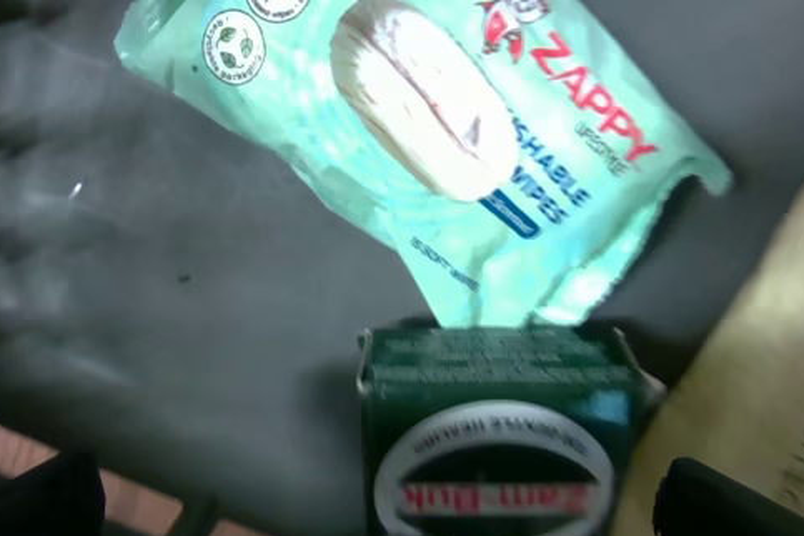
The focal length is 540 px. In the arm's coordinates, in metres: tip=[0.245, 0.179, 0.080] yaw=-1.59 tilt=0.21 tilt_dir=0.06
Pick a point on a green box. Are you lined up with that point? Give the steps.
Green box: pixel (496, 450)
Going straight down, the gripper lands at: (390, 432)
Error right in the image ≈ 0.023 m
Error up in the image ≈ -0.005 m
Image right, in the arm's axes = (cos(yaw), sin(yaw)) = (cos(-1.59), sin(-1.59)) = (-0.019, -1.000)
Image up, in the arm's axes = (-sin(yaw), cos(yaw)) = (1.000, -0.019)
Move = error right × image right + error up × image up = 0.023 × (-0.019, -1.000) + (-0.005) × (1.000, -0.019) = (-0.005, -0.023) m
New position = tip + move = (0.245, 0.179) + (-0.005, -0.023) = (0.240, 0.156) m
Distance to move = √((-0.005)² + (-0.023)²) = 0.024 m
Lined up (within 0.02 m)? 0.024 ≥ 0.02, so no
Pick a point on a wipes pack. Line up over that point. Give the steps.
Wipes pack: pixel (421, 115)
Going straight down, the gripper lands at: (390, 432)
Error right in the image ≈ 0.006 m
Error up in the image ≈ 0.065 m
Image right, in the arm's axes = (cos(yaw), sin(yaw)) = (cos(-1.59), sin(-1.59)) = (-0.019, -1.000)
Image up, in the arm's axes = (-sin(yaw), cos(yaw)) = (1.000, -0.019)
Move = error right × image right + error up × image up = 0.006 × (-0.019, -1.000) + 0.065 × (1.000, -0.019) = (0.065, -0.007) m
New position = tip + move = (0.245, 0.179) + (0.065, -0.007) = (0.310, 0.172) m
Distance to move = √(0.065² + (-0.007)²) = 0.065 m
Lined up before moving (within 0.02 m)? 0.065 ≥ 0.02, so no
